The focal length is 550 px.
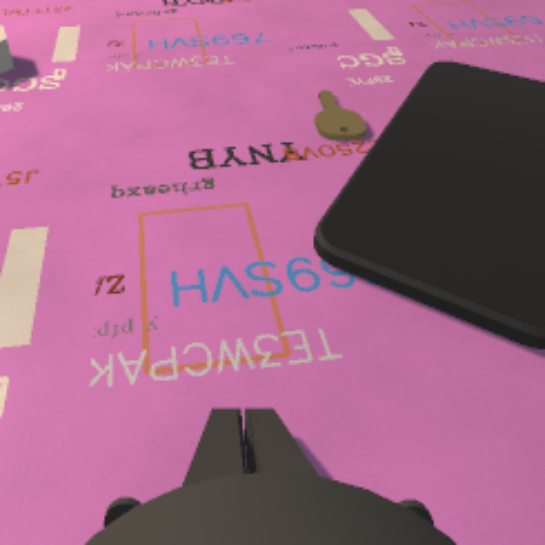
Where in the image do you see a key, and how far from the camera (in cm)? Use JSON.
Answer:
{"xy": [339, 121], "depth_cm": 24.0}

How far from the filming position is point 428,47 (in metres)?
0.304

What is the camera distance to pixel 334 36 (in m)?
0.311

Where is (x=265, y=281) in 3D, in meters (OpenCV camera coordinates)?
(-0.003, 0.002, 0.178)

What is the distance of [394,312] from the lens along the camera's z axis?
17.4 cm

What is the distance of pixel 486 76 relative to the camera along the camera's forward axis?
26.5 cm

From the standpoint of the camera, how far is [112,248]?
18.4cm

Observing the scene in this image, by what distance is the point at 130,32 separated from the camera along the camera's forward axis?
12.01 inches

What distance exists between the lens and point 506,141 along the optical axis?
22.6 centimetres

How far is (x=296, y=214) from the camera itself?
0.659 ft

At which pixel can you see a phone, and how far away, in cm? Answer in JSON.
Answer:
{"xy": [474, 201], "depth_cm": 19.9}
